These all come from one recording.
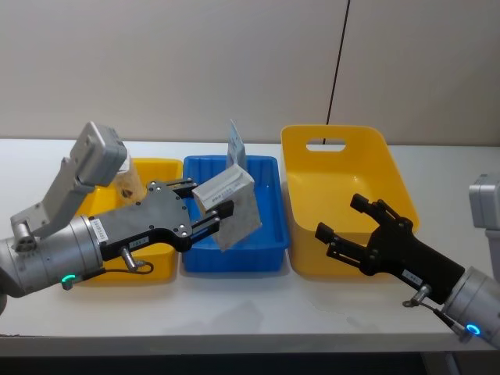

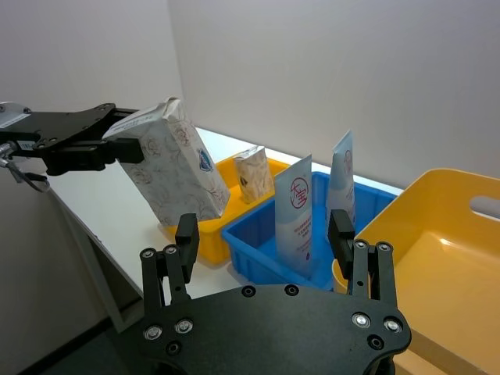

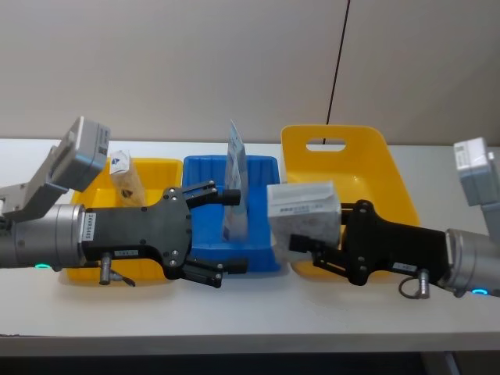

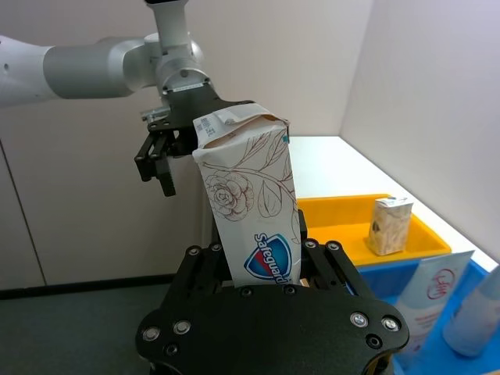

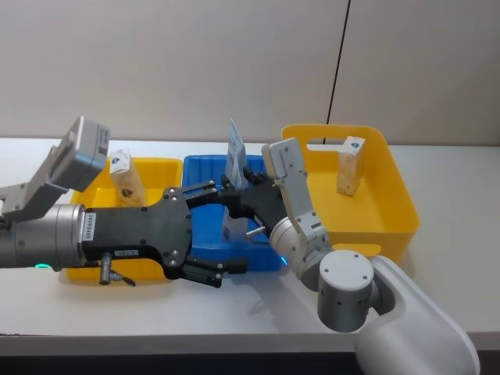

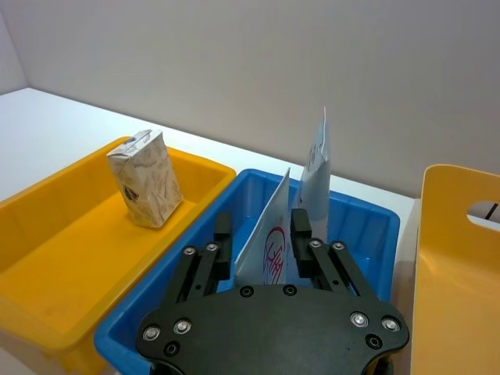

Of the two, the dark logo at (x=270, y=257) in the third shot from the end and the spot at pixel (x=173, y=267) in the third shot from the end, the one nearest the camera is the dark logo at (x=270, y=257) in the third shot from the end.
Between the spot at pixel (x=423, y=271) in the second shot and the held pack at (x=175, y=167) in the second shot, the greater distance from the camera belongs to the spot at pixel (x=423, y=271) in the second shot.
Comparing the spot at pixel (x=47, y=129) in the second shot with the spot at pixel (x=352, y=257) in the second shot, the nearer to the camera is the spot at pixel (x=352, y=257) in the second shot.
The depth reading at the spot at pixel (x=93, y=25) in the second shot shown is 790 mm.
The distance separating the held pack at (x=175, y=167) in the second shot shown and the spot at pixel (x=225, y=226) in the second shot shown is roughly 205 mm.
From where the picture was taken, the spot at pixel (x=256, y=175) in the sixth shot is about 350 mm away.
